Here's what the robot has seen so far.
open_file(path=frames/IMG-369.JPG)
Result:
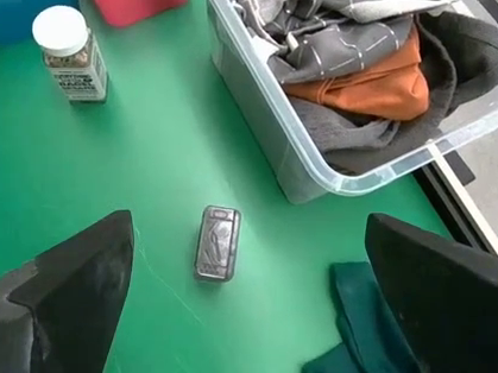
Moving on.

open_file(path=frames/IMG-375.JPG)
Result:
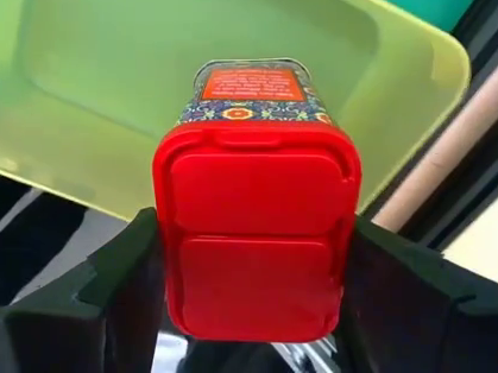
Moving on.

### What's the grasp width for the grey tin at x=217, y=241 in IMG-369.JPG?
In reality, the grey tin at x=217, y=241 in IMG-369.JPG is 3.1 centimeters wide.

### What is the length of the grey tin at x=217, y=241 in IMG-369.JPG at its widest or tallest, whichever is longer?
The true length of the grey tin at x=217, y=241 in IMG-369.JPG, not its pixel size, is 5.9 centimeters.

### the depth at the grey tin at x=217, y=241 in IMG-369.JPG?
The depth of the grey tin at x=217, y=241 in IMG-369.JPG is 30.9 centimeters.

